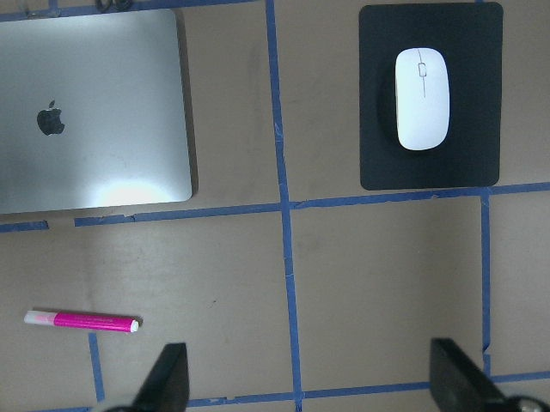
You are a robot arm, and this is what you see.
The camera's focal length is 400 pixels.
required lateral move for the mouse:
right
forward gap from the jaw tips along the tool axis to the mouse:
29.5cm
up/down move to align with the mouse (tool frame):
up 14.4cm
